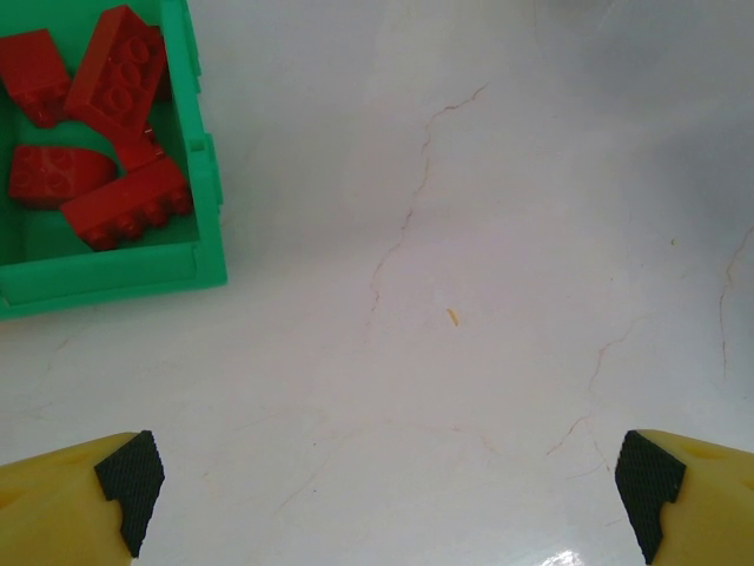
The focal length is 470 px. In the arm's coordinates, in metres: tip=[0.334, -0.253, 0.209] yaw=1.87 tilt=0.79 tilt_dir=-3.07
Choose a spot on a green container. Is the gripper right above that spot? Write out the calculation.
Green container: at (118, 277)
Spot straight below the gripper: (312, 440)
Offset right in the image ~ -0.106 m
Offset up in the image ~ 0.081 m
Image right, in the arm's axes = (cos(yaw), sin(yaw)) = (cos(1.87), sin(1.87)) = (-0.295, 0.956)
Image up, in the arm's axes = (-sin(yaw), cos(yaw)) = (-0.956, -0.295)
Move = offset right * image right + offset up * image up = -0.106 * (-0.295, 0.956) + 0.081 * (-0.956, -0.295) = (-0.046, -0.125) m
Target = tip + move = (0.334, -0.253) + (-0.046, -0.125) = (0.288, -0.378) m
Length of the move = sqrt((-0.046)**2 + (-0.125)**2) = 0.133 m
Lined up (within 0.02 m)? 0.133 >= 0.02, so no
